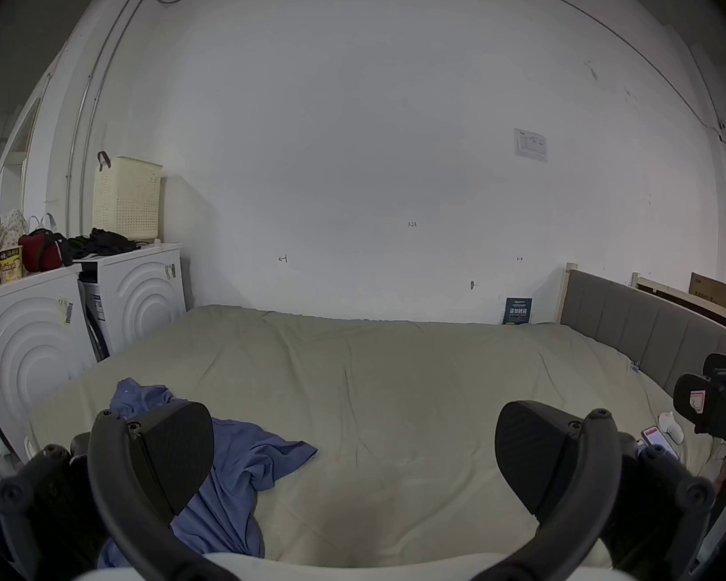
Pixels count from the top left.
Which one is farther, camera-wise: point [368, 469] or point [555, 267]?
Point [555, 267], I'd say.

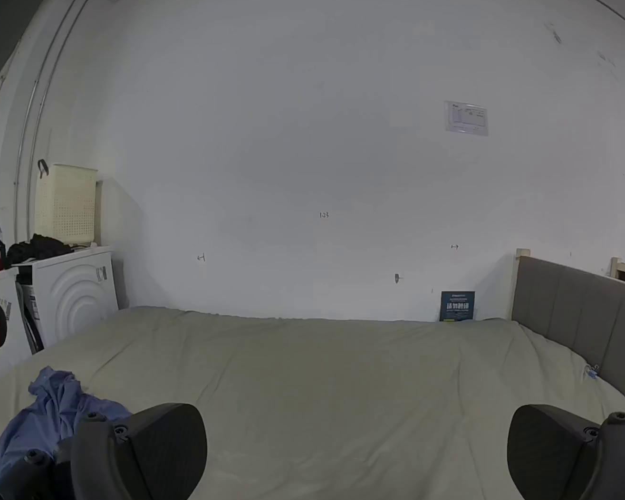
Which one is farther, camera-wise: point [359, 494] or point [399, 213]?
Point [399, 213], I'd say.

